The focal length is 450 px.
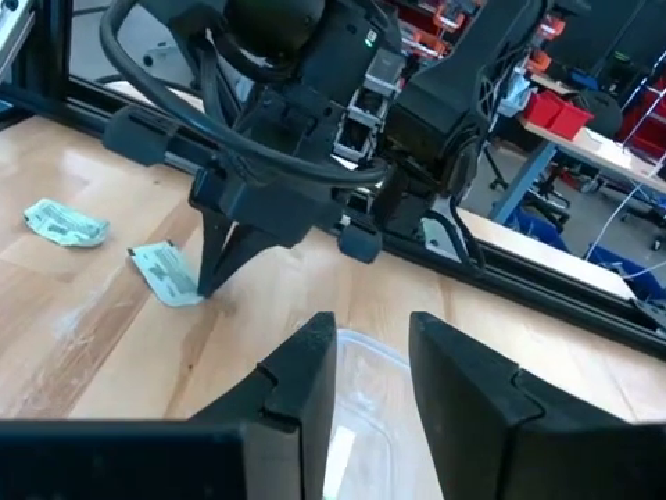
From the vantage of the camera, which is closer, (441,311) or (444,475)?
(444,475)

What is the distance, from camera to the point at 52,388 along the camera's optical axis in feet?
0.731

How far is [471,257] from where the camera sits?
47.2cm

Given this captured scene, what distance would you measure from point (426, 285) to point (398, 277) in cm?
3.1

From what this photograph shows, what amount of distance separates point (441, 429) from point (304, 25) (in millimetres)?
202

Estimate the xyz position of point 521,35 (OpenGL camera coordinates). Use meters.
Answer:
(0.157, 0.179, -0.374)

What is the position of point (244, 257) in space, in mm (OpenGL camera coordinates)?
(-60, -5, -302)

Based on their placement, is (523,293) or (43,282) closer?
(43,282)

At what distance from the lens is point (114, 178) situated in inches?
14.92

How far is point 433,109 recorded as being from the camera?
0.377 m

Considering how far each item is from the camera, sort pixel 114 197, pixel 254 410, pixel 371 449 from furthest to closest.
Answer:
pixel 114 197, pixel 371 449, pixel 254 410

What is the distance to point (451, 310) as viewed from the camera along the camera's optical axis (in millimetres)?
420

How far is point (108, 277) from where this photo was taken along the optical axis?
294 millimetres

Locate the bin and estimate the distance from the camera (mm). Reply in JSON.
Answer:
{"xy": [358, 396], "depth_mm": 295}

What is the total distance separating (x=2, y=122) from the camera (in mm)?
380

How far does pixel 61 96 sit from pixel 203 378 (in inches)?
12.60

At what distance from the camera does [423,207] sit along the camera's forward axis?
0.434 meters

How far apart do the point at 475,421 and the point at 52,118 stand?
46.8 cm
